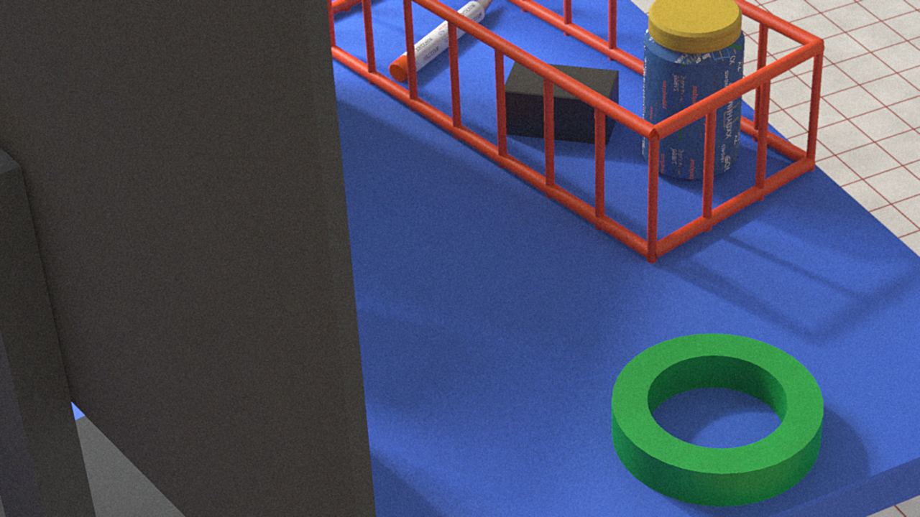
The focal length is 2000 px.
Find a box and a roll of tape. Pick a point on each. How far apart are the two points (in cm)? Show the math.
Box: at (566, 105), depth: about 131.7 cm
Roll of tape: at (716, 466), depth: about 104.7 cm
Difference across the image: about 21.9 cm
Depth difference = 131.7 - 104.7 = 27.0 cm
Straight-line distance = sqrt(difference across the image^2 + depth difference^2) = sqrt(21.9^2 + 27.0^2) = 34.8 cm
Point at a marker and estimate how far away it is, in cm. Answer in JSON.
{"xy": [436, 41], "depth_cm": 141.7}
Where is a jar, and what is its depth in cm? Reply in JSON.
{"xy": [689, 75], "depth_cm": 123.7}
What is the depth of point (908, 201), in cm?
238.9
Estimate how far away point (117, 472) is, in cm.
108.4
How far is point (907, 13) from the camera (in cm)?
273.1
